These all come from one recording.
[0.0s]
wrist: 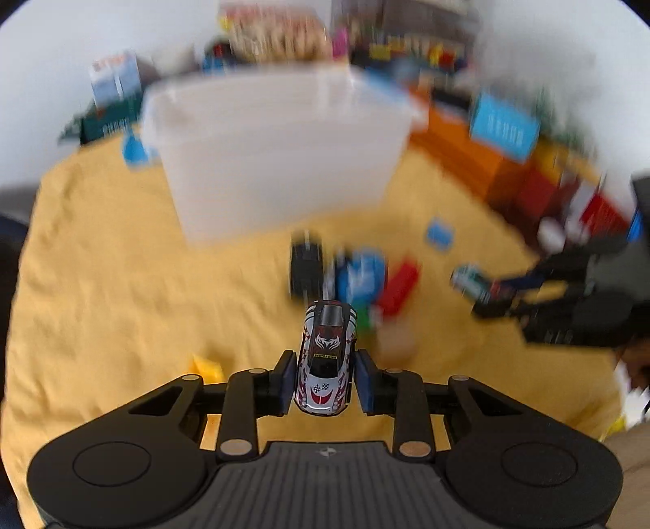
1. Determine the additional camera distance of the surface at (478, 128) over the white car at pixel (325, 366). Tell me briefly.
Around 22.2 centimeters deeper.
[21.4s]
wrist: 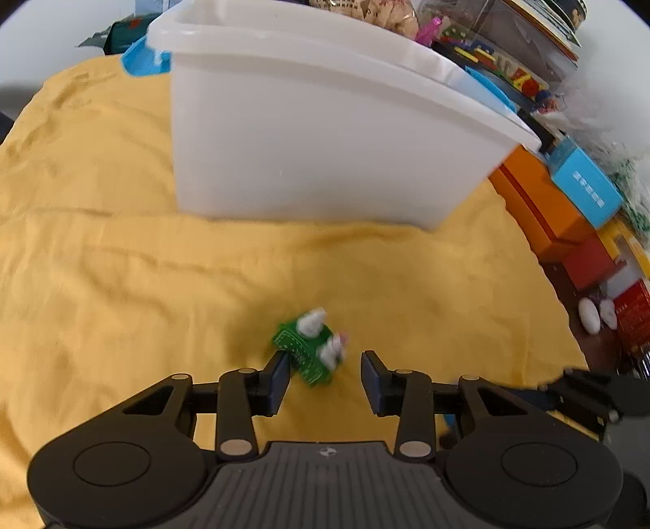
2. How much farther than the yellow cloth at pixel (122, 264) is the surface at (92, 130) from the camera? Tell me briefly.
Around 4.1 centimeters, I think.
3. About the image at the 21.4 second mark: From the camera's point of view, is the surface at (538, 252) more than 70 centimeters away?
nope
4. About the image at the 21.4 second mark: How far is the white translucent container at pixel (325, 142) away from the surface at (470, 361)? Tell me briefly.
Roughly 18.4 centimeters.
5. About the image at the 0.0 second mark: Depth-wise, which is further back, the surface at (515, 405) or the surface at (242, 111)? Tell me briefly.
The surface at (242, 111).
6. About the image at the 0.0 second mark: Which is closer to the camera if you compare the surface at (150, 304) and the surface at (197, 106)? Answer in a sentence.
The surface at (150, 304) is closer.
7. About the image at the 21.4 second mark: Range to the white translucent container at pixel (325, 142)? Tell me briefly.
Maybe 16.0 centimeters.
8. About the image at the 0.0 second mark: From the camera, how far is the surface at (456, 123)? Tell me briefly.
Around 39.3 centimeters.
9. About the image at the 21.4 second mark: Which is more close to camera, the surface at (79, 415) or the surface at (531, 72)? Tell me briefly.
the surface at (79, 415)
